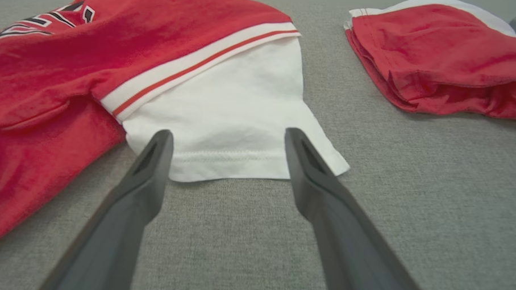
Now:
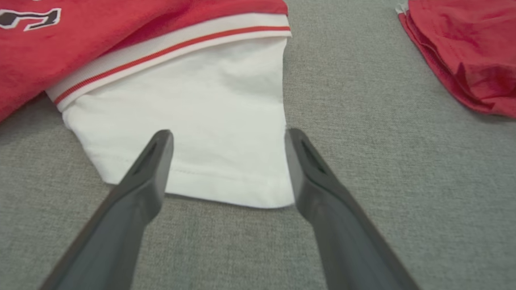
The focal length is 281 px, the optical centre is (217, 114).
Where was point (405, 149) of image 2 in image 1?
[343, 146]
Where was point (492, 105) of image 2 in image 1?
[417, 105]
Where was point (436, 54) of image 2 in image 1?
[374, 64]
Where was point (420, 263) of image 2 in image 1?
hidden
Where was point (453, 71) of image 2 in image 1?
[386, 78]
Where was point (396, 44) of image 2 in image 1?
[341, 57]
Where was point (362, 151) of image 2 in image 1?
hidden
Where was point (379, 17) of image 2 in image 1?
[329, 33]
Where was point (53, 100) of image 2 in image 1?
moved
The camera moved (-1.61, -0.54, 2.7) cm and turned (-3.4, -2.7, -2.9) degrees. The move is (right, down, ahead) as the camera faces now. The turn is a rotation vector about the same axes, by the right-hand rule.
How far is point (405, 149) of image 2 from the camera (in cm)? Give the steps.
Match in image 1: (343, 146)
Lens distortion: small
Without the rotation = (343, 146) rotated by (3.4, 2.7, 2.9) degrees = (357, 136)
Shift in x = 357 - 405 = -48 px
Pixels from centre = 357 - 217 = 140 px
Depth = (focal length · move right - pixels from centre · move ahead) / shift = (281 · (-1.61) - 140 · 2.7) / (-48) = (-452.41 - 378) / (-48) = -830.41 / (-48) = 17.3 cm
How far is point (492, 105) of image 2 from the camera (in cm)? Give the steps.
Match in image 1: (417, 105)
Lens distortion: too large to triangulate
Depth ≈ 17.4 cm
